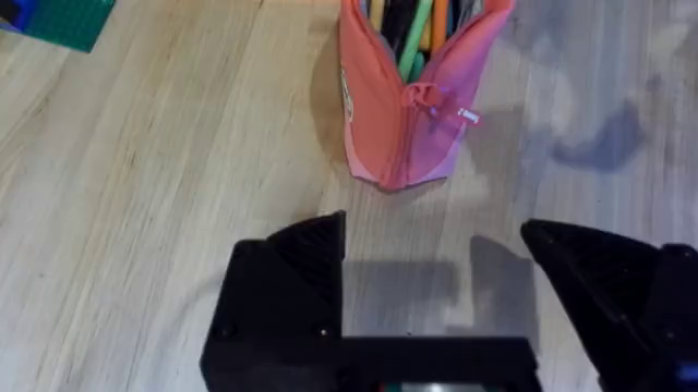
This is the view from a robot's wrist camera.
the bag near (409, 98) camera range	21.8 centimeters
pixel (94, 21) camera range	32.6 centimeters
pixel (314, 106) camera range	31.2 centimeters
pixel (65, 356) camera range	26.7 centimeters
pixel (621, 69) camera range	32.3 centimeters
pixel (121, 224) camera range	28.9 centimeters
